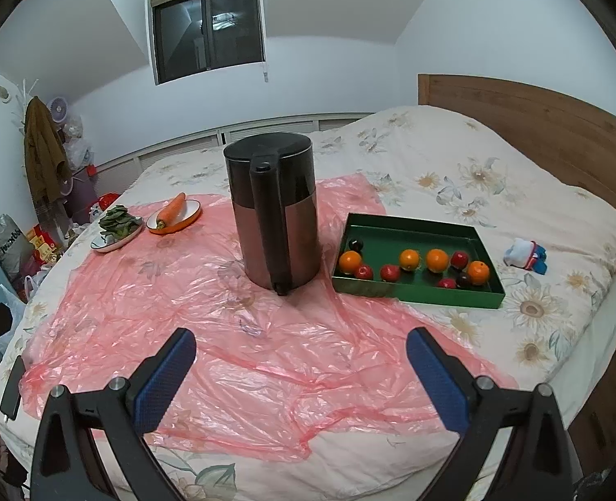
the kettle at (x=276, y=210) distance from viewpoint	11 inches
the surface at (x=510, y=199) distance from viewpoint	22 inches
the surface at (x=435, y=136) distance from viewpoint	32 inches
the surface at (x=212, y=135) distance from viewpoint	72 inches
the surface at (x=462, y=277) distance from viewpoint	14 inches
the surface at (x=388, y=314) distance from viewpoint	13 inches
